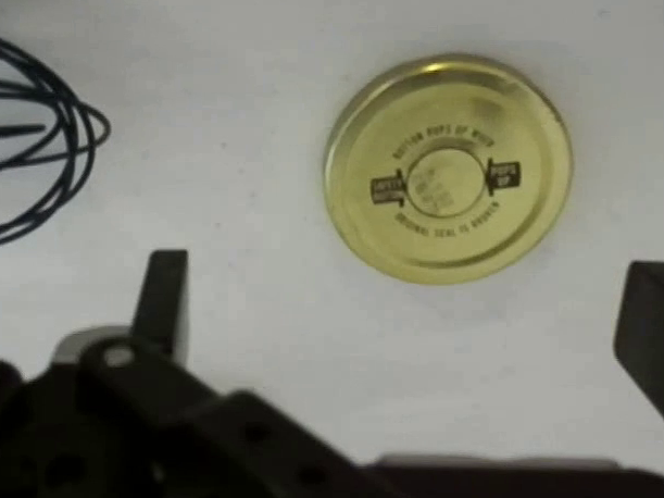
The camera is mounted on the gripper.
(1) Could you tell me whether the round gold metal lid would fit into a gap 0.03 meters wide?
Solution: no
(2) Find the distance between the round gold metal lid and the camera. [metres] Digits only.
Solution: 0.217
